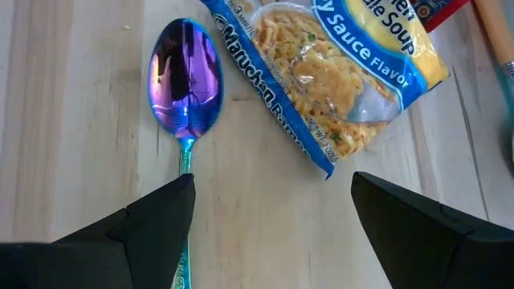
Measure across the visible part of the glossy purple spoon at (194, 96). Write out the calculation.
Actual span ≈ 4.0 cm
Edges: (149, 96), (222, 96)
Apparent span = 222 - 149 = 73 px
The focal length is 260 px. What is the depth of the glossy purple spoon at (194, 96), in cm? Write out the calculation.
Depth = focal length × actual span / apparent span = 260 × 4.0 / 73 = 14.2 cm
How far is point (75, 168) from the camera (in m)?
0.148
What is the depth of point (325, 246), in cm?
15.6
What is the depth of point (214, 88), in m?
0.146
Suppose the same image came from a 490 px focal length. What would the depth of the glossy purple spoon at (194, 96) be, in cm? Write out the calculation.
Depth = focal length × actual span / apparent span = 490 × 4.0 / 73 = 26.8 cm
